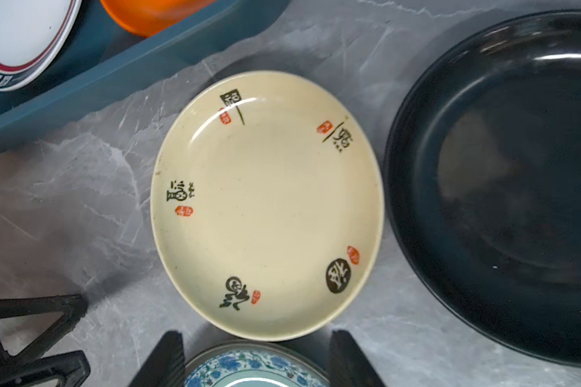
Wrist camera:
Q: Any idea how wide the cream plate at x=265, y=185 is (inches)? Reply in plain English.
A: Close to 6.0 inches.
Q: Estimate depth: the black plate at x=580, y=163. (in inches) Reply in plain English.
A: Roughly 6.6 inches from the viewpoint.
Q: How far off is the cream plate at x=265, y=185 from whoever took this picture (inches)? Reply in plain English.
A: Maybe 9.3 inches.
